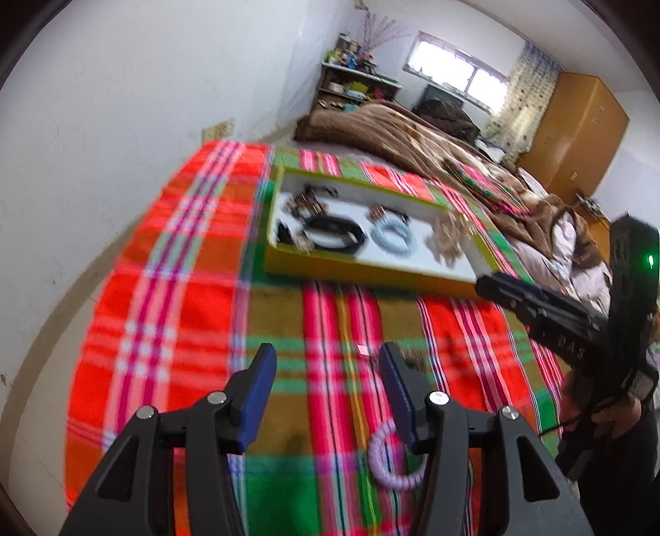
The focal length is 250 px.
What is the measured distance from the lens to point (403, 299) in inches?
9.05

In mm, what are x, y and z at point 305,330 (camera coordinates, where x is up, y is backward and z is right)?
(-35, -187, -15)

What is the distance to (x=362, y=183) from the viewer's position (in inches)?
12.06

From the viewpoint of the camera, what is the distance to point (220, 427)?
0.213 feet

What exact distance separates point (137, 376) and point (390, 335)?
195 millimetres

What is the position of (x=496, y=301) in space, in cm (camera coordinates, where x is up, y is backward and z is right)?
(-1.3, -15.8, 12.6)

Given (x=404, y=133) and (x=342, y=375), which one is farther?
(x=404, y=133)

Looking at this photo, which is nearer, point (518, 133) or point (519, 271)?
point (519, 271)

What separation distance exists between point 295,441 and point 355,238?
206 millimetres

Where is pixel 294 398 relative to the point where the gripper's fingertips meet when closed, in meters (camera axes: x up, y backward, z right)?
(-0.041, -0.022, -0.020)

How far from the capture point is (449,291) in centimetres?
24.3

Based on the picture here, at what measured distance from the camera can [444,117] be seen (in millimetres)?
1760

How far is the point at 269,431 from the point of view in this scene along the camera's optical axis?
0.441 feet

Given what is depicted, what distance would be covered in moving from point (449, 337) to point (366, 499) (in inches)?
6.33

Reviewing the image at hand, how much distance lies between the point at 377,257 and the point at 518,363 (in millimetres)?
211

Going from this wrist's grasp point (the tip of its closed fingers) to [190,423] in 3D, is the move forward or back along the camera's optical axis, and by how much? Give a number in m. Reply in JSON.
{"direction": "back", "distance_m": 0.071}

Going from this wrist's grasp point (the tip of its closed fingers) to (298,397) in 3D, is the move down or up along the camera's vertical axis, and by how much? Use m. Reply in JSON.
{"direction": "down", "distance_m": 0.040}

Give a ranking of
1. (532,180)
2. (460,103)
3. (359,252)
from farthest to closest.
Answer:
(460,103) > (532,180) > (359,252)

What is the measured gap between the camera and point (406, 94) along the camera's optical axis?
6.358 feet

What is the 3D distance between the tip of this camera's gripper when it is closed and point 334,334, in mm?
62

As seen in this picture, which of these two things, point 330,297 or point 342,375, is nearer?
point 342,375

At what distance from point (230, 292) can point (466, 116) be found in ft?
8.844

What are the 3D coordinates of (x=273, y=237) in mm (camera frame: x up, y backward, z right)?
(37, -201, -42)

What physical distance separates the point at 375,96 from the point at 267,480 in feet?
8.411

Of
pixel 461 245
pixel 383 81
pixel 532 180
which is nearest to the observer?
pixel 461 245

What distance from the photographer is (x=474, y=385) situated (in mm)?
190

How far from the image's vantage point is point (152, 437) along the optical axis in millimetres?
51
